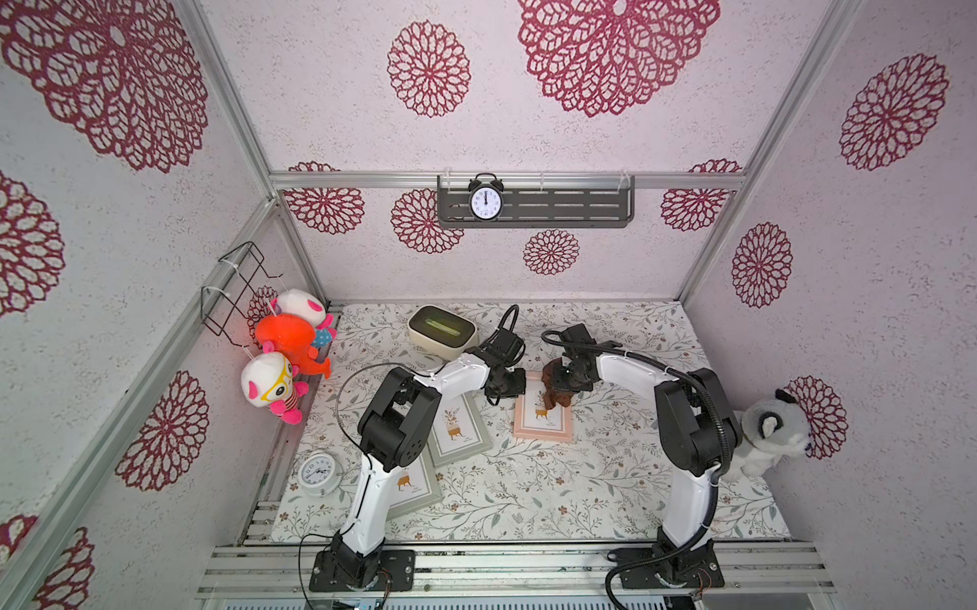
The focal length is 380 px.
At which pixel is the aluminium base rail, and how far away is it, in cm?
(778, 569), 77.1 cm
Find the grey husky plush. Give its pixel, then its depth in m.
(779, 428), 0.739 m
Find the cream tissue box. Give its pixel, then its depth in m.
(433, 331), 1.079 m
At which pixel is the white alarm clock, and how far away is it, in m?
(320, 473), 0.847 m
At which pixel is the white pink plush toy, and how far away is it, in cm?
(300, 303), 95.8 cm
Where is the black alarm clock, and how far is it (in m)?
(486, 190), 0.907 m
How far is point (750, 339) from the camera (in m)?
0.980
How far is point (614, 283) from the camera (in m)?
1.244
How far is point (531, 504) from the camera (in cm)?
84.0
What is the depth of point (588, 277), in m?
1.224
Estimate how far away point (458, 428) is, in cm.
94.9
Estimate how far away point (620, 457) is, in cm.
90.8
